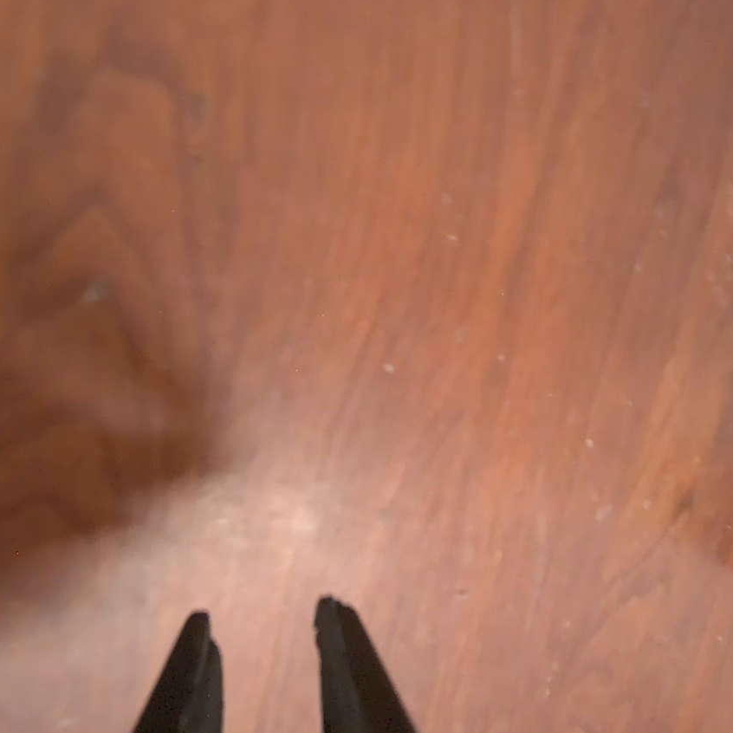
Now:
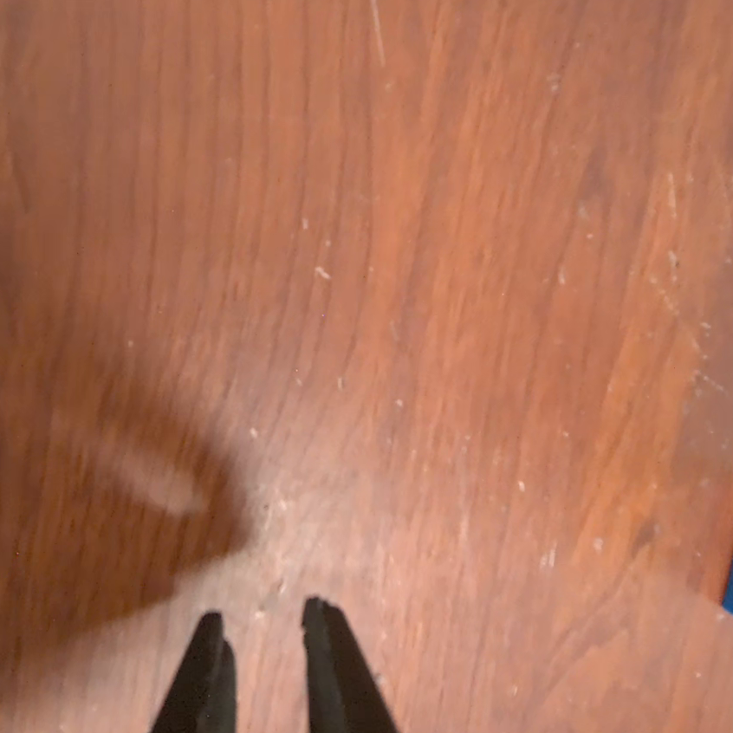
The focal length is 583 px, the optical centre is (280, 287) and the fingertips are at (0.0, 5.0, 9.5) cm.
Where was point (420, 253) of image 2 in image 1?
[529, 232]
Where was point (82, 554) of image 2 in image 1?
[257, 450]
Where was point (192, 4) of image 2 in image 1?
[383, 15]
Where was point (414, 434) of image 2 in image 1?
[509, 386]
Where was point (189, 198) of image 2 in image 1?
[363, 169]
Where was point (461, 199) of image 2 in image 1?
[564, 190]
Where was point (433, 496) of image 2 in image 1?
[519, 442]
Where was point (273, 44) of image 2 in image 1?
[437, 51]
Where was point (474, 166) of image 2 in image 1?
[577, 164]
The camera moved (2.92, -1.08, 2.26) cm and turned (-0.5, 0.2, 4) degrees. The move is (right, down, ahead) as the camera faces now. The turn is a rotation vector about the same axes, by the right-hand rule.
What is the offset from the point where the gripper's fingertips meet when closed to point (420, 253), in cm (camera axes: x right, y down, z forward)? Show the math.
Match in image 1: (529, 232)
Lens distortion: small
With the camera's turn undone = (529, 232) rotated by (0.5, -0.2, -4) degrees = (522, 210)
Disparity in x = 522 - 420 = 102 px
Pixels from centre = 522 - 280 = 242 px
Depth = (focal length * move right - pixels from centre * move ahead) / disparity = (583 * 2.92 - 242 * 2.26) / 102 = (1702.36 - 546.92) / 102 = 1155.44 / 102 = 11.3 cm
Right of the camera = (x - centre x) * depth / focal length = (420 - 280) * 11.3 / 583 = 2.7 cm
Down from the camera = (y - centre y) * depth / focal length = (253 - 287) * 11.3 / 583 = -0.7 cm
Offset = (right, down, depth) - fingertips = (2.7, -0.7, 11.3) - (0.0, 5.0, 9.5) = (2.7, -5.7, 1.8) cm
Between the fingers? no
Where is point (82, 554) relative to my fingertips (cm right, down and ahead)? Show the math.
Match in image 1: (257, 450)
Lens distortion: small
With the camera's turn undone = (257, 450) rotated by (0.5, -0.2, -4) degrees = (266, 446)
Disparity in x = 266 - 82 = 184 px
Pixels from centre = 266 - 280 = -14 px
Depth = (focal length * move right - pixels from centre * move ahead) / disparity = (583 * 2.92 - (-14) * 2.26) / 184 = (1702.36 - (-31.64)) / 184 = 1734 / 184 = 9.4 cm
Right of the camera ≈ -3.2 cm
Down from the camera ≈ 4.0 cm
Offset = (right, down, depth) - fingertips = (-3.2, 4.0, 9.4) - (0.0, 5.0, 9.5) = (-3.2, -1.0, -0.1) cm
Between the fingers? maybe
